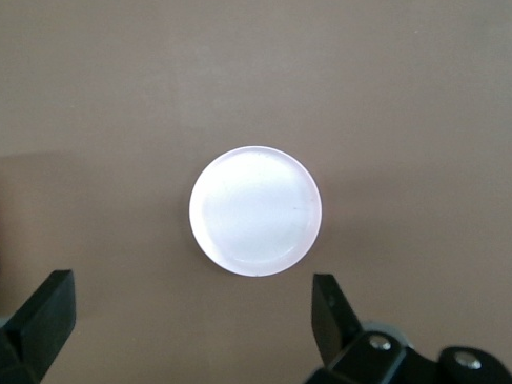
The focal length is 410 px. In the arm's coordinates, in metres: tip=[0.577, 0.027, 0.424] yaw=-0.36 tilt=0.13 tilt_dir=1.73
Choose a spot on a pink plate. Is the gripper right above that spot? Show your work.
Pink plate: pixel (256, 210)
Spot straight below the gripper: (234, 176)
Error right in the image ≈ 0.031 m
Error up in the image ≈ -0.050 m
Image right, in the arm's axes = (cos(yaw), sin(yaw)) = (cos(-0.36), sin(-0.36)) = (0.936, -0.352)
Image up, in the arm's axes = (-sin(yaw), cos(yaw)) = (0.352, 0.936)
Move = error right * image right + error up * image up = 0.031 * (0.936, -0.352) + (-0.050) * (0.352, 0.936) = (0.011, -0.058) m
Target = tip + move = (0.577, 0.027) + (0.011, -0.058) = (0.588, -0.031) m
Distance to move = sqrt(0.011^2 + (-0.058)^2) = 0.059 m
Lined up (within 0.02 m)? 0.059 >= 0.02, so no
